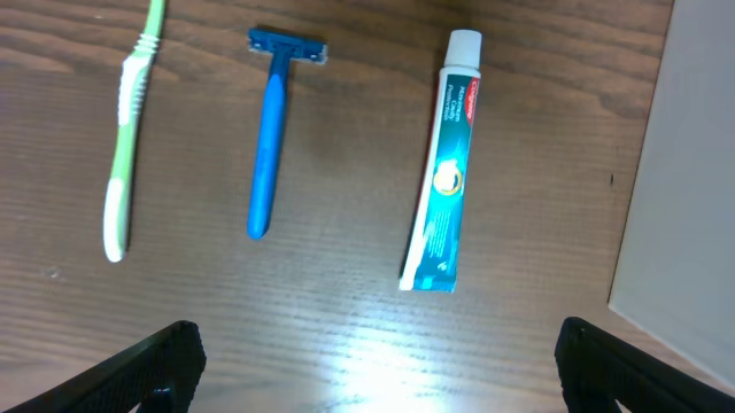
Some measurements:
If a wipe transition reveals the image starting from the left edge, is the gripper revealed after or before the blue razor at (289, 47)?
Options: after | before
after

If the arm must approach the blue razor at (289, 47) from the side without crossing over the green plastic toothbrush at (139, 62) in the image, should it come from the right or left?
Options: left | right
right

